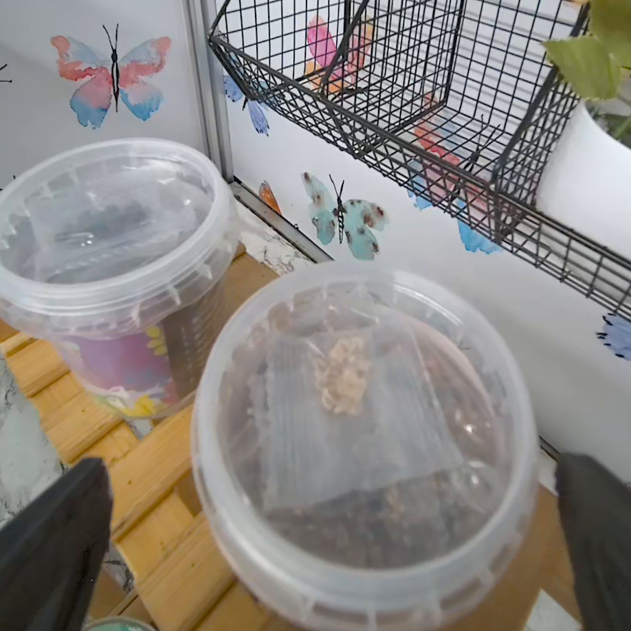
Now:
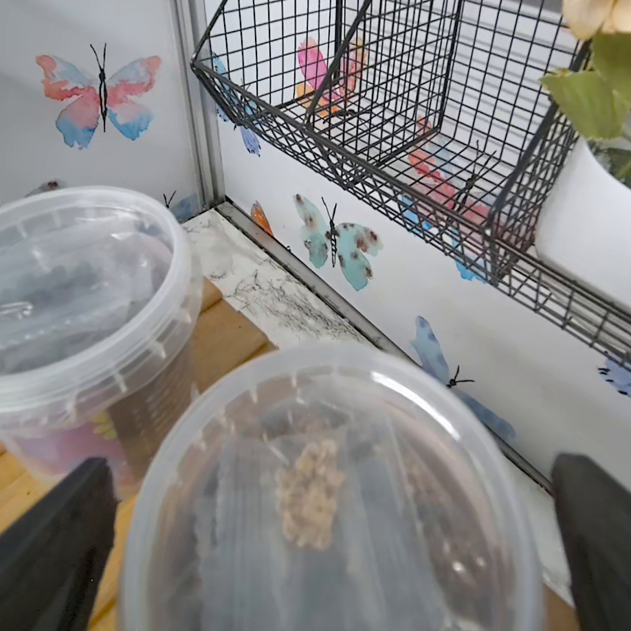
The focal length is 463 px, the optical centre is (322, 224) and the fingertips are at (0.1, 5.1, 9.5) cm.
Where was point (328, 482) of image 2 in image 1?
[358, 367]
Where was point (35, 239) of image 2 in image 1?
[88, 183]
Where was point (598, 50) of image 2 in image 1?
[596, 16]
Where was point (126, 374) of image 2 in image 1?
[180, 289]
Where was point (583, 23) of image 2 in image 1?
out of view
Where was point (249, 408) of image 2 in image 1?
[288, 314]
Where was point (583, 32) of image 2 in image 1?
out of view
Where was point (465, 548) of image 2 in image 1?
[474, 417]
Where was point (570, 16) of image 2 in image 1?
out of view
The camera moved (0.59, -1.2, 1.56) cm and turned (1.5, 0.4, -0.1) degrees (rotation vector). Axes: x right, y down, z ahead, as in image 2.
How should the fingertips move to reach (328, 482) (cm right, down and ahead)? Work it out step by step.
In image 1: (358, 367)
Lens distortion: small
Corrected for the turn = (358, 367) rotated by (-1.5, -0.4, 0.1) degrees = (355, 380)
Parallax in y = 380 - 482 = -102 px
Pixels from centre = 380 - 224 = 156 px
Depth = (focal length · move down - pixels from centre · move ahead) / parallax = (463 · (-1.2) - 156 · 1.56) / (-102) = (-555.6 - 243.36) / (-102) = -798.96 / (-102) = 7.8 cm
Right of the camera ≈ 0.1 cm
Down from the camera ≈ 4.1 cm
From the fingertips = (right, down, depth) - fingertips = (0.1, 4.1, 7.8) - (0.1, 5.1, 9.5) = (0.0, -1.0, -1.7) cm
Would closing now pinch that exact spot? maybe
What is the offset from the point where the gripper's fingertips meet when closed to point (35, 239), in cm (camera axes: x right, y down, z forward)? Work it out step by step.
In image 1: (88, 183)
Lens distortion: small
Corrected for the turn = (88, 183) rotated by (-1.5, -0.4, 0.1) degrees = (84, 195)
Parallax in x = 84 - 35 = 49 px
Pixels from centre = 84 - 322 = -238 px
Depth = (focal length · move right - pixels from centre · move ahead) / parallax = (463 · 0.59 - (-238) · 1.56) / 49 = (273.17 - (-371.28)) / 49 = 644.45 / 49 = 13.2 cm
Right of the camera = (x - centre x) · depth / focal length = (35 - 322) · 13.2 / 463 = -8.2 cm
Down from the camera = (y - centre y) · depth / focal length = (239 - 224) · 13.2 / 463 = 0.4 cm
From the fingertips = (right, down, depth) - fingertips = (-8.2, 0.4, 13.2) - (0.1, 5.1, 9.5) = (-8.3, -4.7, 3.7) cm
Would closing now pinch that exact spot? no
